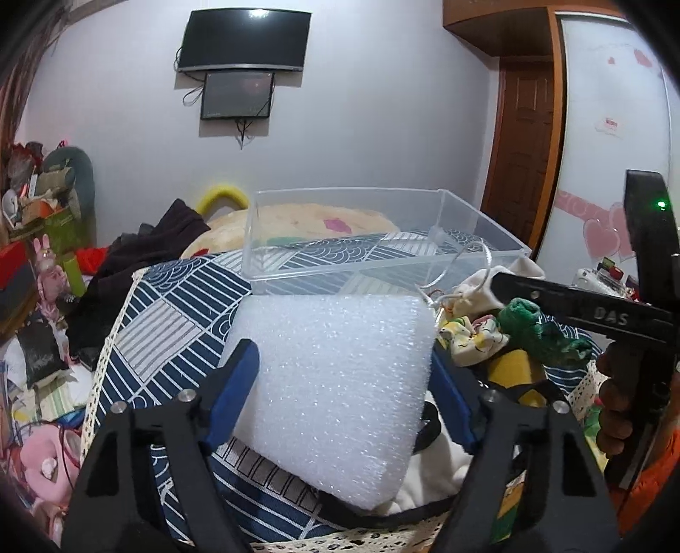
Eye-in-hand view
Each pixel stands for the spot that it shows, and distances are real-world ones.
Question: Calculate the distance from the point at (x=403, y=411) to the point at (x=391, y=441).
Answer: 1.2 cm.

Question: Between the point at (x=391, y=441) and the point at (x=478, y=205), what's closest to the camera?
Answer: The point at (x=391, y=441).

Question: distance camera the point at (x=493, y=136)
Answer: 179.1 cm.

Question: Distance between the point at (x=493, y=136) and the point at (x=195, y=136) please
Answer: 230.8 cm.

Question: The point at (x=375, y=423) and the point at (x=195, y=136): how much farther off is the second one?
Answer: 106.8 cm.

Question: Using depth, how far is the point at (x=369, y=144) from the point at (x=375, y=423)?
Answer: 174.6 cm.

